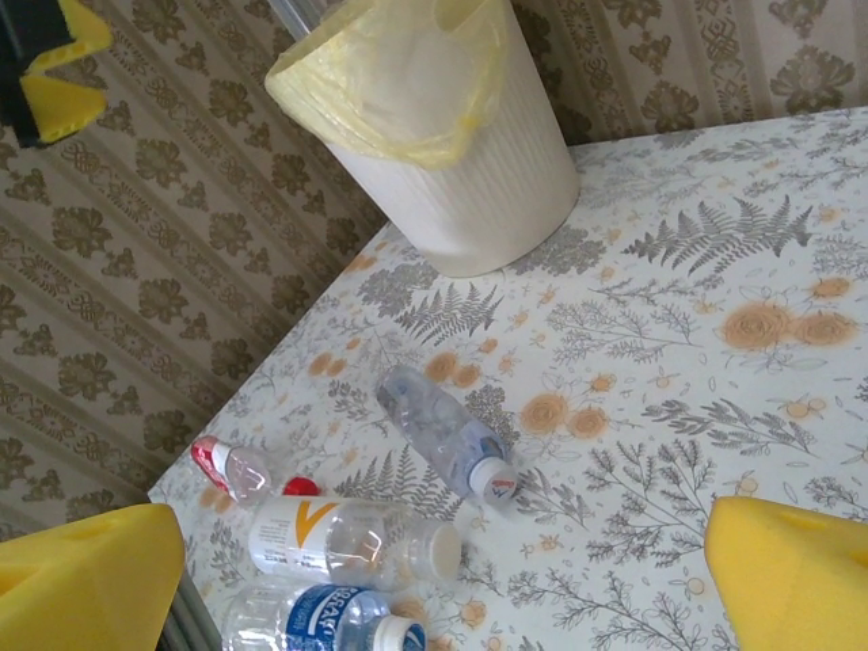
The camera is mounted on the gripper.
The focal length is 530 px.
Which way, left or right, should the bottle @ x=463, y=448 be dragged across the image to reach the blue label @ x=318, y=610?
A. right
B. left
B
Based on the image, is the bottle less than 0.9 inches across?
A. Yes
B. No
B
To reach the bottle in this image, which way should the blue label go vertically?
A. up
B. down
A
